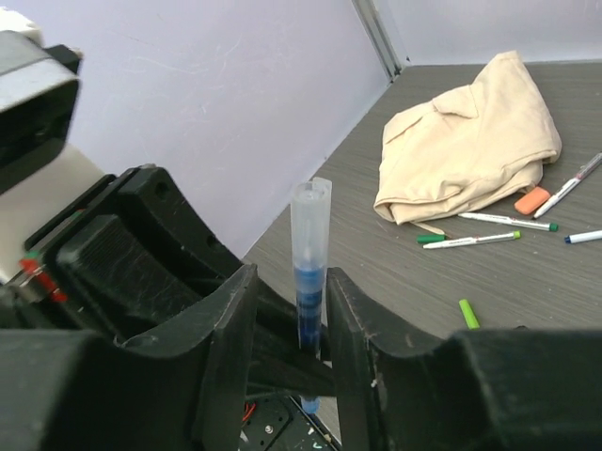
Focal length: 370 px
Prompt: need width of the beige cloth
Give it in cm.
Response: 28.3cm

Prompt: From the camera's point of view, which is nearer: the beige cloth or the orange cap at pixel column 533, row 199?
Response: the orange cap

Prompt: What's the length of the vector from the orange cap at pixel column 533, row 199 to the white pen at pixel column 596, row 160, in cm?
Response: 9.7cm

